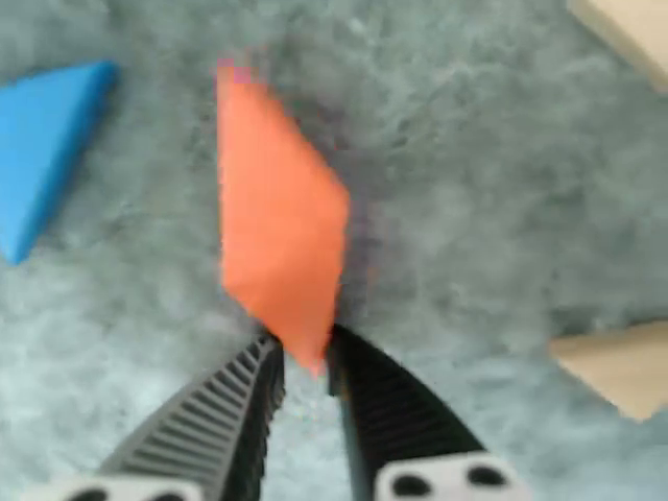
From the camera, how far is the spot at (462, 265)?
11.1 cm

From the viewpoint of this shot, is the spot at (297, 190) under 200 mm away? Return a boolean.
True

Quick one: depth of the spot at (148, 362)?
12.1 cm

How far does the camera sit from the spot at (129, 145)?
9.7 cm

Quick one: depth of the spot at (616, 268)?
11.0 cm

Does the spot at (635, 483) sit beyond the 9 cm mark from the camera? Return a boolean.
True

